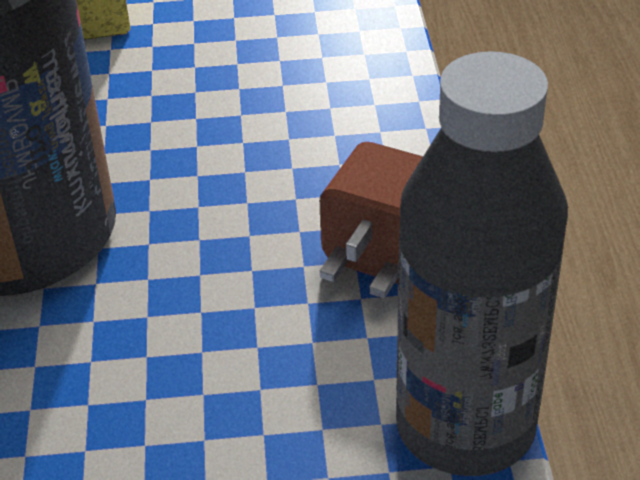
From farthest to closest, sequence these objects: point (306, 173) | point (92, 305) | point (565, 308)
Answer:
point (565, 308), point (306, 173), point (92, 305)

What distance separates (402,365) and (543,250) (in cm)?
7.6

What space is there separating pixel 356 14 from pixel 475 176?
1.034 feet

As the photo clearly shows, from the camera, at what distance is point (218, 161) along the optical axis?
0.56 metres

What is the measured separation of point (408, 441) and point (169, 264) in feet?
0.45

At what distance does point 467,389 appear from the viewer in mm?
396

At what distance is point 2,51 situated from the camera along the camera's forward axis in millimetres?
420

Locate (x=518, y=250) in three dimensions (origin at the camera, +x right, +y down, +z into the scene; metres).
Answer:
(0.058, 0.003, 0.356)

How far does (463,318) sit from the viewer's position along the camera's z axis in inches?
14.72

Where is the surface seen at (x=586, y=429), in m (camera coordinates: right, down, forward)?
(0.337, 0.239, 1.544)

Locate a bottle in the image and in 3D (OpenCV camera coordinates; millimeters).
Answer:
(479, 270), at (47, 9, 359)

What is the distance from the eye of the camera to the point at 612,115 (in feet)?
6.62

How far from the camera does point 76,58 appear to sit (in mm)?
455

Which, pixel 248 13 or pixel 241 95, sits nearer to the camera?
pixel 241 95

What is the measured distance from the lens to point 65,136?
0.46 metres

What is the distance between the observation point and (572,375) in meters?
1.61

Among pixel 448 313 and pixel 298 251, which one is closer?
pixel 448 313
